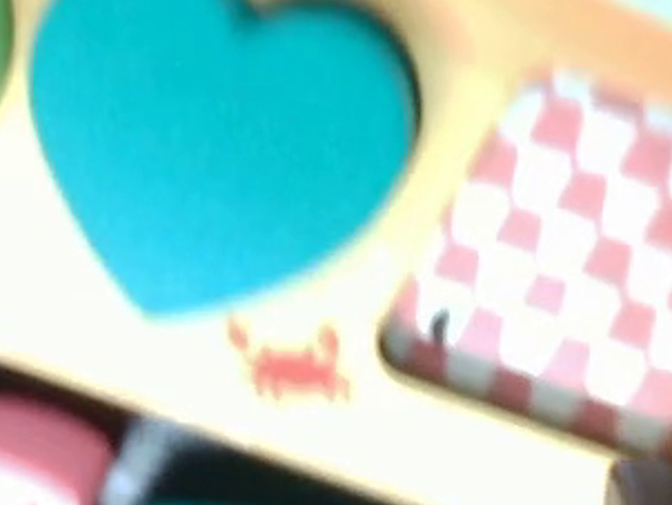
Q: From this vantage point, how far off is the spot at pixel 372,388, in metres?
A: About 0.129 m.
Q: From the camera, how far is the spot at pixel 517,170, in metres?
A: About 0.123 m.
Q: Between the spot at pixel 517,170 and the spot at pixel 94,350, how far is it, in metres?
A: About 0.044 m.
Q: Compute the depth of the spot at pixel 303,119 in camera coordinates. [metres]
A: About 0.113 m.
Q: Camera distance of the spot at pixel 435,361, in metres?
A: About 0.130 m.
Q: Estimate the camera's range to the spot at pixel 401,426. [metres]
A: About 0.130 m.
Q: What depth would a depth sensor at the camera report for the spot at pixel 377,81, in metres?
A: About 0.112 m.
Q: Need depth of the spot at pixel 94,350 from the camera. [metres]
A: About 0.131 m.
